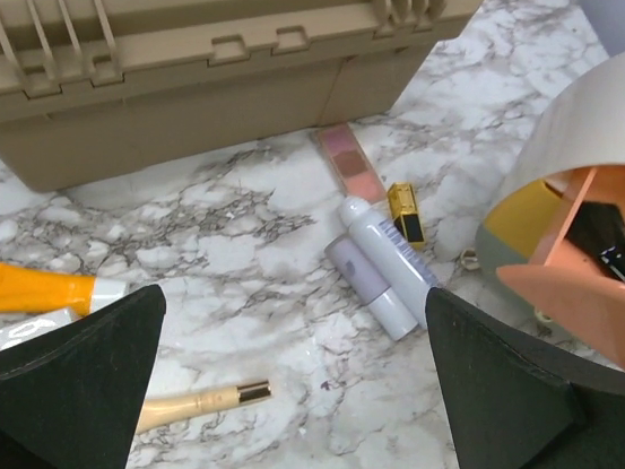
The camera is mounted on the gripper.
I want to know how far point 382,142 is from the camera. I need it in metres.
It's 0.543 m away.
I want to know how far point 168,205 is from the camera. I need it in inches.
The camera is 17.9 in from point 168,205.
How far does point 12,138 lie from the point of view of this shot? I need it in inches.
I'd say 13.1 in.
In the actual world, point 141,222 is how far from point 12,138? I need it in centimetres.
roughly 13.6 cm
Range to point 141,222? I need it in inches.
Point 141,222 sits about 17.4 in away.
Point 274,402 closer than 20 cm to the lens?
No.
